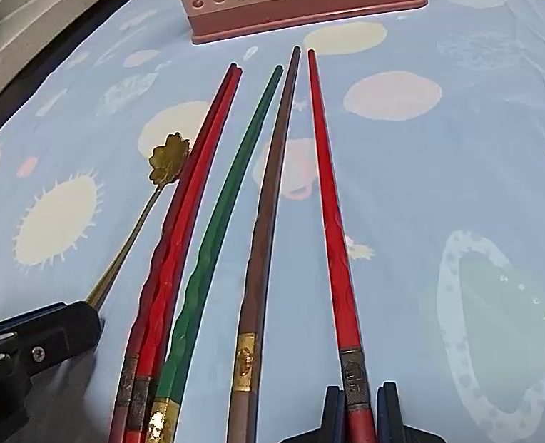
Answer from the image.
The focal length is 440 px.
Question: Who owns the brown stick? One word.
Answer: Unknown

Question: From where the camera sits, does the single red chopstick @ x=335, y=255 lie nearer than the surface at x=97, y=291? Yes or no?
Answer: Yes

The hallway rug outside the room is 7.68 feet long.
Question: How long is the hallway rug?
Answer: The hallway rug is 7.68 feet long.

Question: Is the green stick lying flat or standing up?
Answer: The green stick is lying flat.

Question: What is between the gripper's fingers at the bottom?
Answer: A red chopstick

